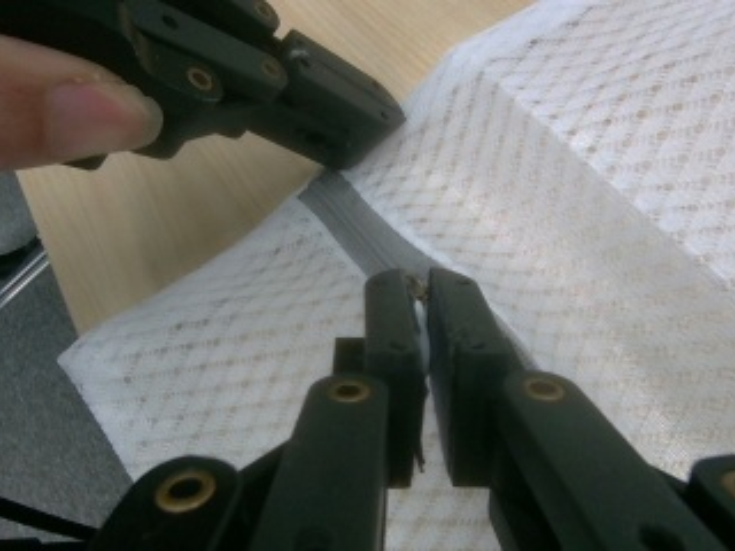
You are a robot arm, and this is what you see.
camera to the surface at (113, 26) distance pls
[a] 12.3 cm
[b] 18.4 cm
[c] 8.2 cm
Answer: [c] 8.2 cm
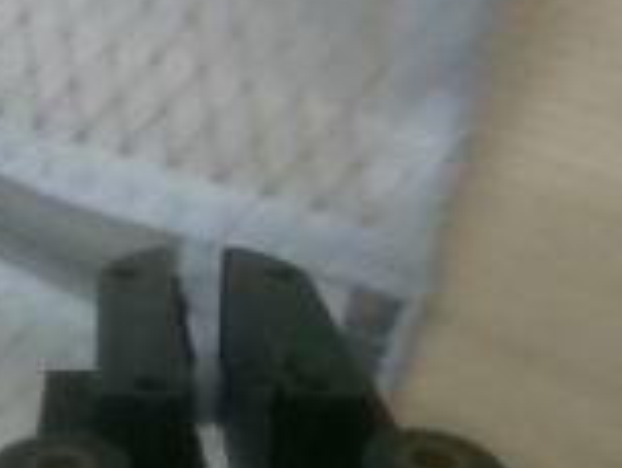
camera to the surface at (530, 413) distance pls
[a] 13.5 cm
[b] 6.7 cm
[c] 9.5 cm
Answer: [a] 13.5 cm
